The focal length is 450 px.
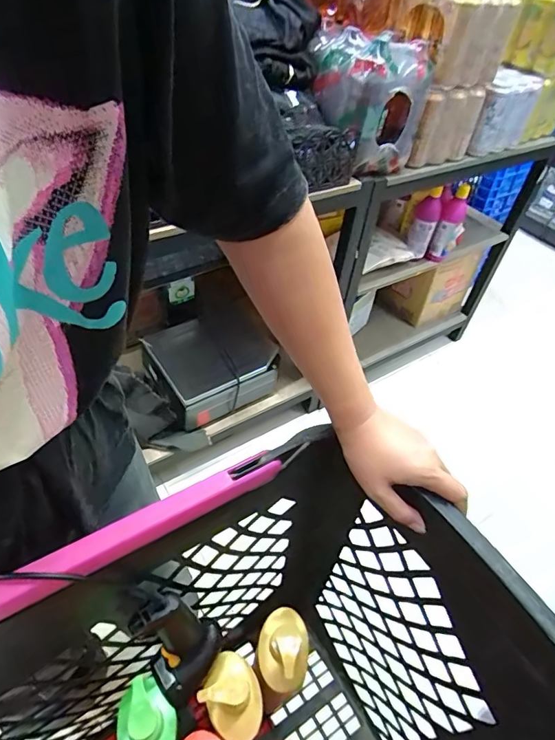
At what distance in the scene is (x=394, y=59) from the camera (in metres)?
0.867

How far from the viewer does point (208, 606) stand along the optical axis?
1.838ft

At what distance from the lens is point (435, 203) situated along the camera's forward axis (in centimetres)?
128.7

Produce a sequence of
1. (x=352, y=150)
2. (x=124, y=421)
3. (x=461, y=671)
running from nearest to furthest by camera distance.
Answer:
1. (x=461, y=671)
2. (x=124, y=421)
3. (x=352, y=150)

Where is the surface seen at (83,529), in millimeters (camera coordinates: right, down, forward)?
(-189, 156, 437)

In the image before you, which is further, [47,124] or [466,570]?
[466,570]

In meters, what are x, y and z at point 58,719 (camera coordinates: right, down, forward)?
(-0.249, 0.397, 0.510)

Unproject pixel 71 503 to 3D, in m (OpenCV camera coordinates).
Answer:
(-0.193, 0.125, 0.421)

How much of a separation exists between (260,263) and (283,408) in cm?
121.2

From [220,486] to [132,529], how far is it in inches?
3.53

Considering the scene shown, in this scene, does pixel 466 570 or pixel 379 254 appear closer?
pixel 466 570

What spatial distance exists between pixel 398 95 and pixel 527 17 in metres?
0.530

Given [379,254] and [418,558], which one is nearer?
[418,558]

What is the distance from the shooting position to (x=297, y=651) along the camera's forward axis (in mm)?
507

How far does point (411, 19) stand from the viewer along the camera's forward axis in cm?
95.6

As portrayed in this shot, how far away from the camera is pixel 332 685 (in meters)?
0.693

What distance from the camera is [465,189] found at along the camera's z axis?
1.296 m

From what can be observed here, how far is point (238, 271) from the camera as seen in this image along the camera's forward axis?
410 millimetres

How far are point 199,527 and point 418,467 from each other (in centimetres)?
22.6

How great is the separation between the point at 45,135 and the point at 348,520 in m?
0.490

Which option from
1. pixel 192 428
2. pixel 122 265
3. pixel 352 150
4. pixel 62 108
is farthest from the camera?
pixel 192 428

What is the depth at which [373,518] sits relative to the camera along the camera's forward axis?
51.5 centimetres

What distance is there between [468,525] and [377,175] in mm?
847
